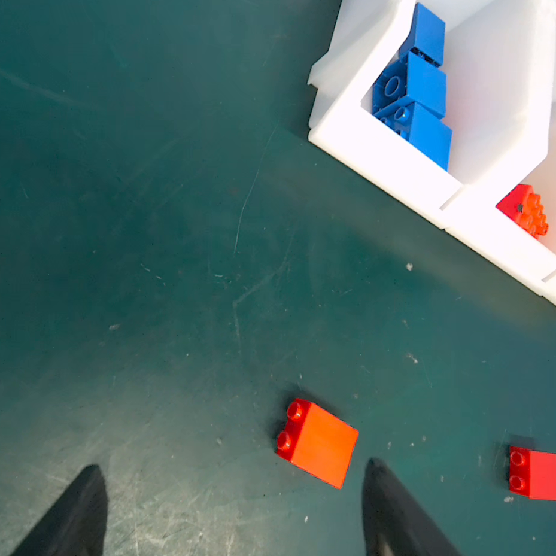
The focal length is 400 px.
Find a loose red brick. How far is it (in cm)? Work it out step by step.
Location: (319, 443)
Endpoints: (286, 424), (351, 459)
Apparent size = √((351 − 286)² + (459 − 424)²) = 74 px
True size ≈ 4.1 cm
Distance from the camera = focal length × true size / apparent size = 400 × 4.1 / 74 = 22.2 cm
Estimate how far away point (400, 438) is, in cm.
26.2
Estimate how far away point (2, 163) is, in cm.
17.9
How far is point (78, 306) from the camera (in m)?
0.185
